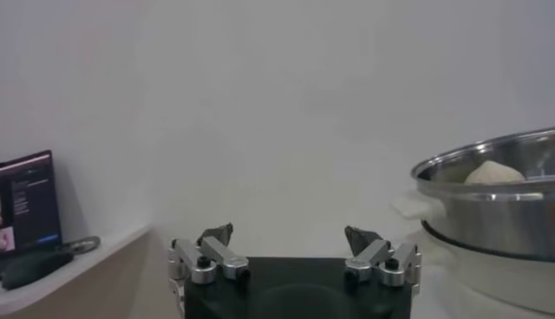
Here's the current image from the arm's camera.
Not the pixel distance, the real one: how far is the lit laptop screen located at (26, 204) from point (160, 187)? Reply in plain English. Looks like 0.331 m.
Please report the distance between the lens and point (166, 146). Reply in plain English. Point (166, 146) sits about 0.685 m away.
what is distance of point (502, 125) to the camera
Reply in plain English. Looks like 0.625 m.
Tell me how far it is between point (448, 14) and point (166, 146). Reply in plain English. The distance is about 0.697 m.
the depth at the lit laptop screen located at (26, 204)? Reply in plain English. I'd estimate 0.691 m.
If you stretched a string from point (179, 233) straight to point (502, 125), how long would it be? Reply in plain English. About 0.785 m apart.
